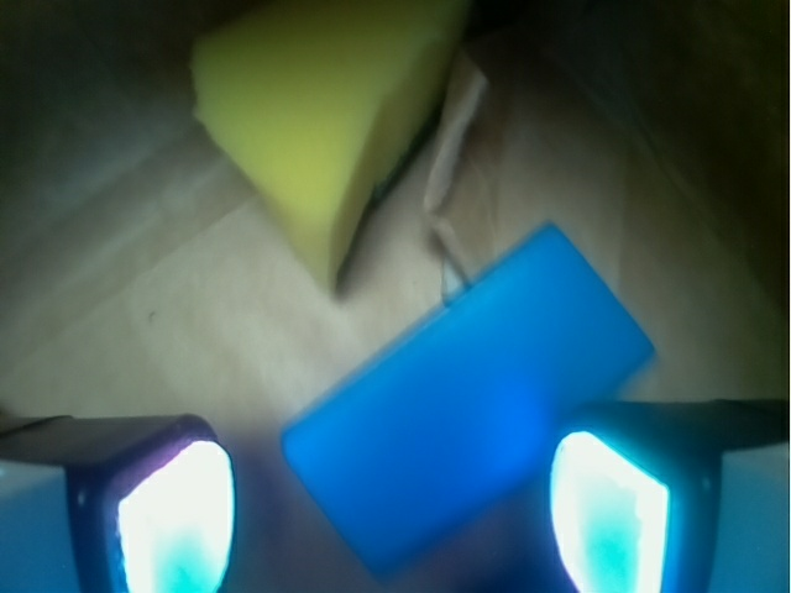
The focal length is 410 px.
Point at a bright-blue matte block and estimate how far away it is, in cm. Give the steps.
Pixel: (440, 425)
Edges: (328, 515), (611, 293)
Apparent size = sqrt((611 - 328)^2 + (515 - 293)^2) = 360 px
Real size ≈ 7.6 cm
Depth = focal length * real size / apparent size = 410 * 7.6 / 360 = 8.7 cm
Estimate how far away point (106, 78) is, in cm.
10.2
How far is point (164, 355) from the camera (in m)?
0.09
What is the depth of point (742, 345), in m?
0.09
